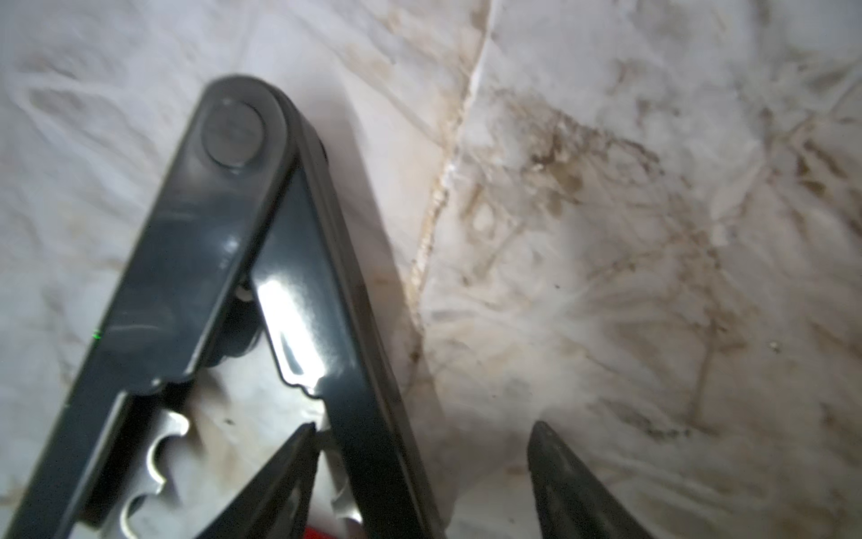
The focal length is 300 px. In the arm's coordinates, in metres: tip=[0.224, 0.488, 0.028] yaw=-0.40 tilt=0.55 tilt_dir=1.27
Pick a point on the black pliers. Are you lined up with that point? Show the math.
Black pliers: pixel (195, 280)
Where the gripper would land: (427, 430)
Gap right in the image ≈ -0.061 m
Gap up in the image ≈ 0.046 m
Image right, in the arm's axes = (cos(yaw), sin(yaw)) = (cos(-0.40), sin(-0.40)) = (0.921, -0.389)
Image up, in the arm's axes = (-sin(yaw), cos(yaw)) = (0.389, 0.921)
Move = gap right × image right + gap up × image up = -0.061 × (0.921, -0.389) + 0.046 × (0.389, 0.921) = (-0.038, 0.066) m
Target = tip + move = (0.224, 0.488) + (-0.038, 0.066) = (0.186, 0.554) m
Length of the move = √((-0.038)² + 0.066²) = 0.076 m
Lined up (within 0.02 m)? 0.076 ≥ 0.02, so no
